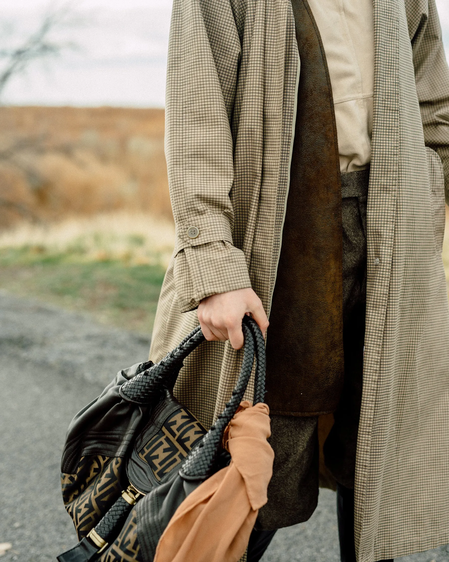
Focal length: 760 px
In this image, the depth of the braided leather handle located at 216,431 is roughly 44.1 inches.
